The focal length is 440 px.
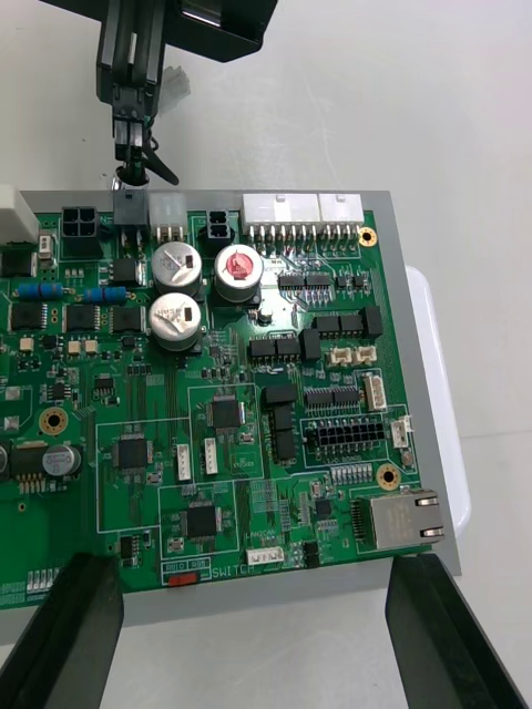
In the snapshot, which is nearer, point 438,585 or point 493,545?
point 438,585

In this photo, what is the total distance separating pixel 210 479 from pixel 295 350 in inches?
2.20

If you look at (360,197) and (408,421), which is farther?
(360,197)

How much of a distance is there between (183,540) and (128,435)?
0.132ft

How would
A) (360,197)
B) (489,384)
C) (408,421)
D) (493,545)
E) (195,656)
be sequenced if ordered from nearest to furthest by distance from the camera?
(408,421)
(360,197)
(195,656)
(493,545)
(489,384)

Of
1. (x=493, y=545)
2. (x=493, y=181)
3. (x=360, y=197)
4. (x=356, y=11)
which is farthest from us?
(x=356, y=11)

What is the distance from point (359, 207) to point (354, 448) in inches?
3.83

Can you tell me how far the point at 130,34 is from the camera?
17.0 cm

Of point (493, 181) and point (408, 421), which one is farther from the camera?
point (493, 181)

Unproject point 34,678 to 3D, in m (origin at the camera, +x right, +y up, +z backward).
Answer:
(-0.037, -0.053, -0.071)

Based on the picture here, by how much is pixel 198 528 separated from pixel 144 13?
0.200 meters

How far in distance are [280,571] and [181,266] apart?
0.365 ft

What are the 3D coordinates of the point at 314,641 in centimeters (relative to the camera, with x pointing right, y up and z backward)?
(3.6, -19.1, -28.8)

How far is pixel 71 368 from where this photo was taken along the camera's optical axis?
0.508 feet

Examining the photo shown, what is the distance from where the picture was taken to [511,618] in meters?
0.309

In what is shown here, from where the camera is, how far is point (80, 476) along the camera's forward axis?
0.147 metres

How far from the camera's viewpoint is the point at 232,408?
0.159 meters

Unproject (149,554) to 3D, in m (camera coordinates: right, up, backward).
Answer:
(-0.037, -0.066, -0.144)

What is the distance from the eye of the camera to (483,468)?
1.101 ft

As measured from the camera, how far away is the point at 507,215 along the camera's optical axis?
40.3 cm

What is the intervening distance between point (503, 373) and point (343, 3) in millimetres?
400

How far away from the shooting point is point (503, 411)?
0.351 metres

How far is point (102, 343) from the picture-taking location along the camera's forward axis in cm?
15.9
